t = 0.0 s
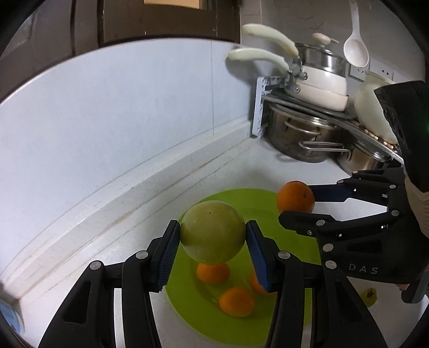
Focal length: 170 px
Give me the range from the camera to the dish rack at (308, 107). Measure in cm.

27.5

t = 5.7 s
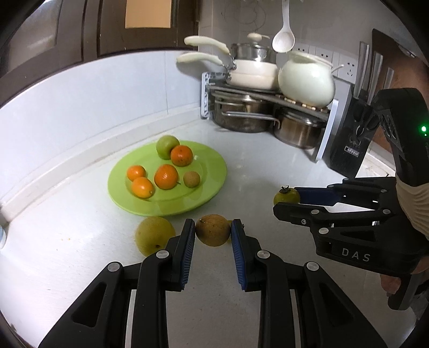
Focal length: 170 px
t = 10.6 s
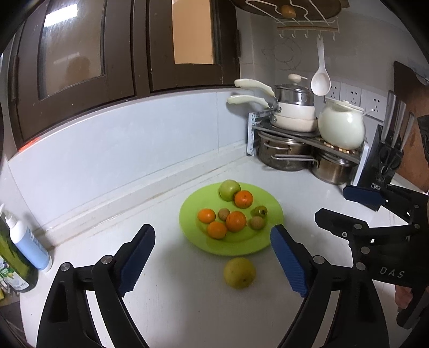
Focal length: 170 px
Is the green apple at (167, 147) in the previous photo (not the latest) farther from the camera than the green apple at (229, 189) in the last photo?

No

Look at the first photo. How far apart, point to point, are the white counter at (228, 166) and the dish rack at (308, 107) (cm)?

21.7

